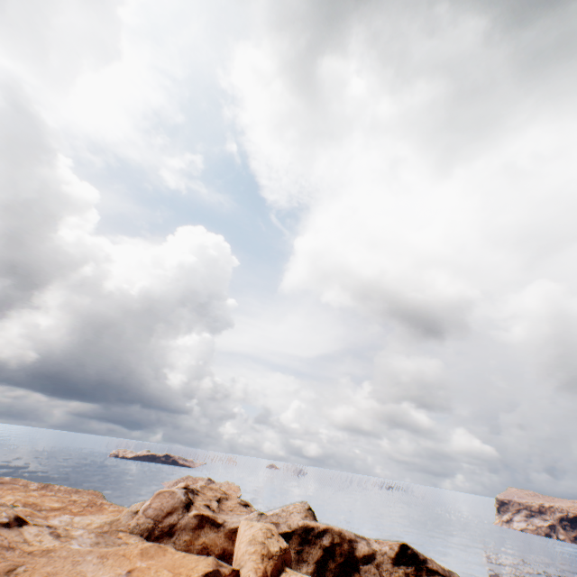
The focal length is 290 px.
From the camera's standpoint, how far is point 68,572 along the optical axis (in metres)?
20.4

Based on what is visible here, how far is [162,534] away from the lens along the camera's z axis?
116ft

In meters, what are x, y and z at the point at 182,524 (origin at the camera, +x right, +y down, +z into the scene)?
(-13.23, 29.44, 36.03)

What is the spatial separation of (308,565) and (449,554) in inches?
2537

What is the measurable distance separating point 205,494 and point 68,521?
22.0 m

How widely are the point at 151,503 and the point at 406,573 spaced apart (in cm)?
3261

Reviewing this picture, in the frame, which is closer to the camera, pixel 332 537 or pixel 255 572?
pixel 255 572

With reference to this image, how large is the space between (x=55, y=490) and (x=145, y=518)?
17.9 metres

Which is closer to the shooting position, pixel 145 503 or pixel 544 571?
pixel 145 503

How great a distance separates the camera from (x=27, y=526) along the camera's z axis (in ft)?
80.5

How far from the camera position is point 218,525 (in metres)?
35.9

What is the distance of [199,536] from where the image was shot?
3491 centimetres

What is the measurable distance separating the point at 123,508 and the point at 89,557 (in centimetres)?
2687

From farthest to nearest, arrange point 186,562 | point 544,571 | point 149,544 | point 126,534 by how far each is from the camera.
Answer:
1. point 544,571
2. point 126,534
3. point 149,544
4. point 186,562

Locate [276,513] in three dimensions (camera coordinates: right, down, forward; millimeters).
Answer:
(-1740, 32162, 41250)

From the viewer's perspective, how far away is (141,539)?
112 feet

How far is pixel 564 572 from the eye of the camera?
2872 inches

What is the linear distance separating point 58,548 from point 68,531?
5022mm

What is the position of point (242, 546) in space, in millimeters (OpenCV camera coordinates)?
(-4318, 24495, 27359)

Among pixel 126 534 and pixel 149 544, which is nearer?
pixel 149 544

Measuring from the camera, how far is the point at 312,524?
3722cm

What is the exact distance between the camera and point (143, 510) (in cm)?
3788

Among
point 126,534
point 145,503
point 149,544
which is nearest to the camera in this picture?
point 149,544
